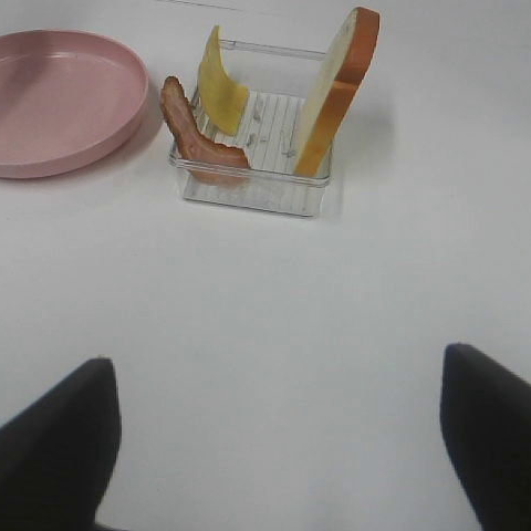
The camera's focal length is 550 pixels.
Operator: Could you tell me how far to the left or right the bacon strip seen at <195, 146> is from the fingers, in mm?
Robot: 57 mm to the left.
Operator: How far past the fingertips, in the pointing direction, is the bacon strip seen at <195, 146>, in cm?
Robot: ~36.1 cm.
